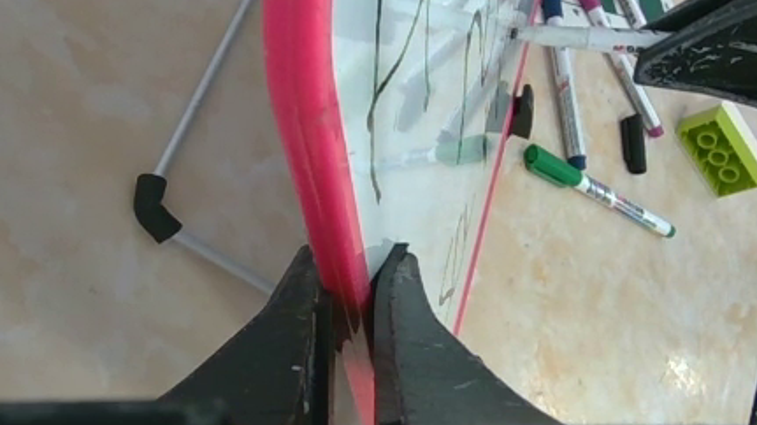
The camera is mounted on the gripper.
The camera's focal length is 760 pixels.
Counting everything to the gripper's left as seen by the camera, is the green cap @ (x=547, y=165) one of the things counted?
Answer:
no
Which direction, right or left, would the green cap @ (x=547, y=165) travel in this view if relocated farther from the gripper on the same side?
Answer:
right
